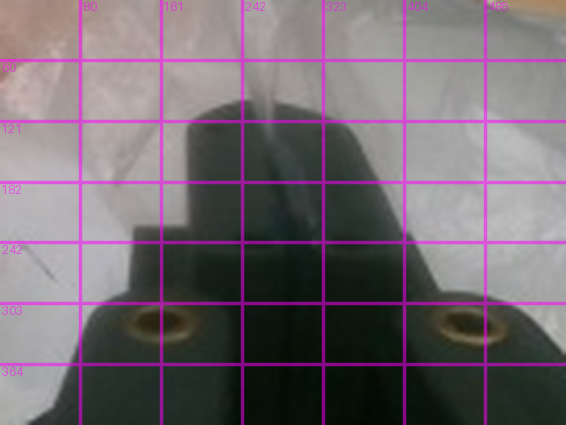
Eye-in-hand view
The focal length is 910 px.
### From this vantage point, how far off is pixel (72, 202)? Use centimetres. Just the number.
31.0

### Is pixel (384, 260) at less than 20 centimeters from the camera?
yes

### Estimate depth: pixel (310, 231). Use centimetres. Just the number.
8.2

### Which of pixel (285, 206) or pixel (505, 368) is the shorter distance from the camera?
pixel (505, 368)

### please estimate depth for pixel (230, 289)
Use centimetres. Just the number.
7.9

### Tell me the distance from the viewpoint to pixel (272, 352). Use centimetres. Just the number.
8.1

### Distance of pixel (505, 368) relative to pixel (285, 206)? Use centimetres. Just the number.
2.9

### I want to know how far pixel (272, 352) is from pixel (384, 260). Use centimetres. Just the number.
1.3

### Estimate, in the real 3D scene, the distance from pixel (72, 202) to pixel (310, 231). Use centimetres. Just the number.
24.0

